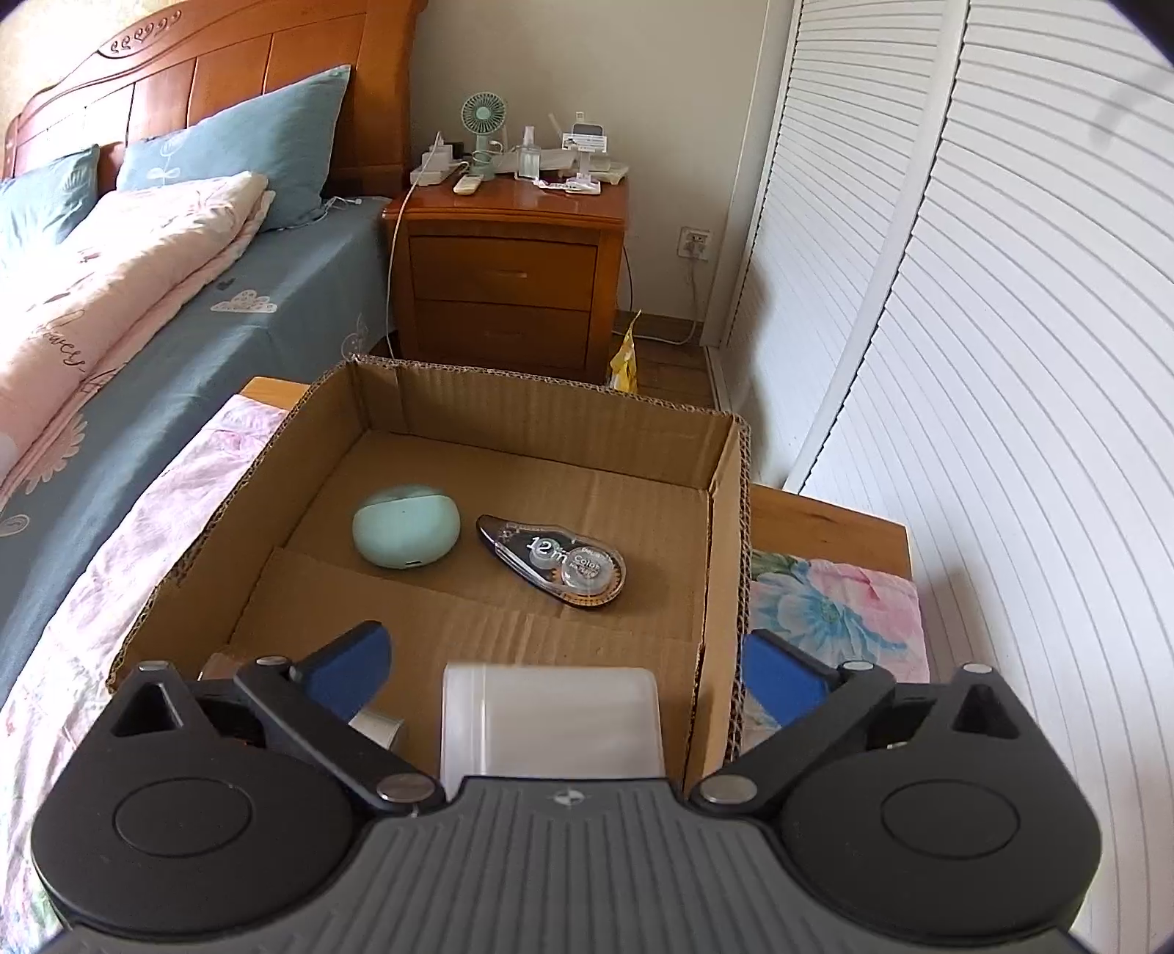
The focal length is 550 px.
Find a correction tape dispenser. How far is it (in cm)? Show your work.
Position in the image: (555, 563)
Opposite edges: (478, 532), (622, 588)
Span in the image = √((622 - 478)² + (588 - 532)²) = 155 px
True span ≈ 8.4 cm
Distance from the camera = focal length · true span / span in the image = 550 · 8.4 / 155 = 29.8 cm
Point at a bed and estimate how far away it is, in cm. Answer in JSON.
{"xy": [147, 293], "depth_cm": 62.3}
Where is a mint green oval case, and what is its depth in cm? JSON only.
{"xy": [406, 525], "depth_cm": 28.1}
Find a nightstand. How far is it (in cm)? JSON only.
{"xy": [507, 271], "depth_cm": 100.5}
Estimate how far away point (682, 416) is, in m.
0.309
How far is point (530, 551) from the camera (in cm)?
29.2
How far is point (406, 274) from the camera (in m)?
1.019
